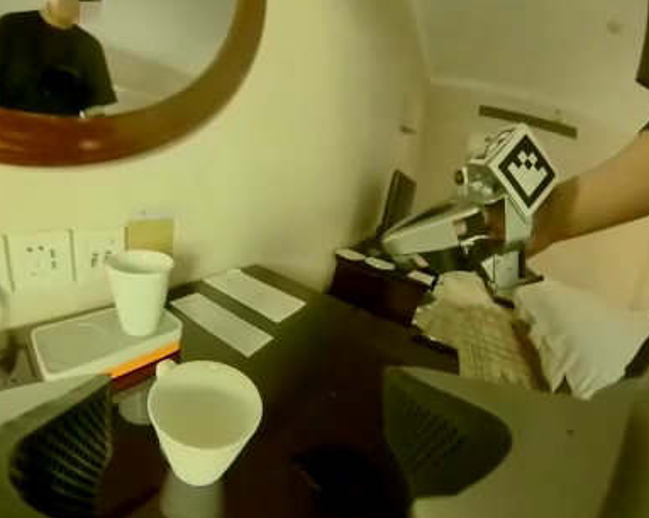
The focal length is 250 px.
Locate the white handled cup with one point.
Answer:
[205,417]

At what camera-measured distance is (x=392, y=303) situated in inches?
49.55

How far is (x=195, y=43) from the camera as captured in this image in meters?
0.338

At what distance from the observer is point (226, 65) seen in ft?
1.342

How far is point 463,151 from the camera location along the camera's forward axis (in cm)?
325.9

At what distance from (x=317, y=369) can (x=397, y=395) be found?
294 millimetres

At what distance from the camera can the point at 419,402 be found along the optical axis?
0.091 metres

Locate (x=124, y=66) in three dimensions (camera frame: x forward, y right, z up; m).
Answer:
(0.244, -0.277, 0.296)

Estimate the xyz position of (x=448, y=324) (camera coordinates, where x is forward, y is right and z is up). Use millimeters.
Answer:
(2386, 1165, -597)

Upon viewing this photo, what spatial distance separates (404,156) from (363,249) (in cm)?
131.5

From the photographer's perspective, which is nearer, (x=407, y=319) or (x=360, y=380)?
(x=360, y=380)

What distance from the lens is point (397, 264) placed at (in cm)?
131.1

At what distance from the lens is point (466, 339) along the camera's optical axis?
2.189 meters

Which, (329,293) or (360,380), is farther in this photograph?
(329,293)

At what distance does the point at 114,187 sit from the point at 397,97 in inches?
77.02

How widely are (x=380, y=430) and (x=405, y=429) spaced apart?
0.829ft

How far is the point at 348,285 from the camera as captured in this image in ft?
4.366

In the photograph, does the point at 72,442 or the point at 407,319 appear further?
the point at 407,319
